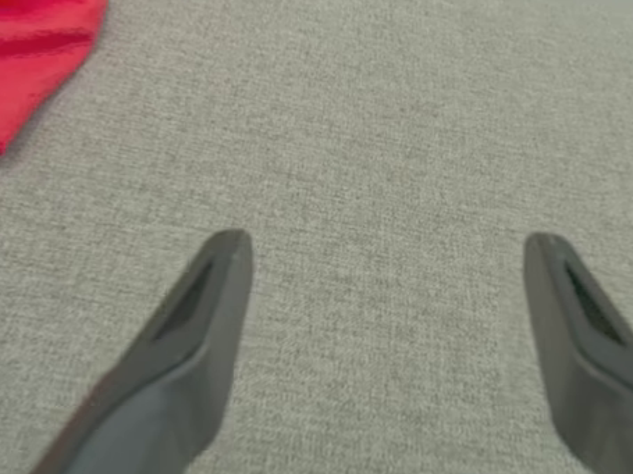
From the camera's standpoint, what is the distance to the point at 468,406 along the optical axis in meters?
0.173

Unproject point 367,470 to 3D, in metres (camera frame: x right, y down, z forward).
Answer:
(0.012, 0.055, 0.158)

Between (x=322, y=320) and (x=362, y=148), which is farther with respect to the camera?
(x=362, y=148)

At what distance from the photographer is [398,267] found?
0.197 m

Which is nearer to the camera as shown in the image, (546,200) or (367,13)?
(546,200)

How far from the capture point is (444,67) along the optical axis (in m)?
0.276

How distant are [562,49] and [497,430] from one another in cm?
21.2

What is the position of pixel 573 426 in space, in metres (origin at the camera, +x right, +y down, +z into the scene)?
(0.031, 0.023, 0.080)

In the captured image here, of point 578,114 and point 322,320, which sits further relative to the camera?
point 578,114

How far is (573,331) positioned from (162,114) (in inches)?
6.82

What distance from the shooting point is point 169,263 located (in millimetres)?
185

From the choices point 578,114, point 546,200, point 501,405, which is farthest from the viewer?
point 578,114

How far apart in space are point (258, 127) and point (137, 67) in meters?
0.050

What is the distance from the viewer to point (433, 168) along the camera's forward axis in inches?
9.05

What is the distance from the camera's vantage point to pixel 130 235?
0.623 feet

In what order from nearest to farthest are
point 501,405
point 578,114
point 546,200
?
point 501,405
point 546,200
point 578,114

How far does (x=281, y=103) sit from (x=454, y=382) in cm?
11.7

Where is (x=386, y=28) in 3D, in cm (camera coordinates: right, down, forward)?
(3.1, -9.2, 29.0)

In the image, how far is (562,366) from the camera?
3.23 inches

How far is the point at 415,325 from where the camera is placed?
0.185 metres

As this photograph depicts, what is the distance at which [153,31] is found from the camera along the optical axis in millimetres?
256

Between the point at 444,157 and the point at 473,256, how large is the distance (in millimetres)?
45

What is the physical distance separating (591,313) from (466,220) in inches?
5.17
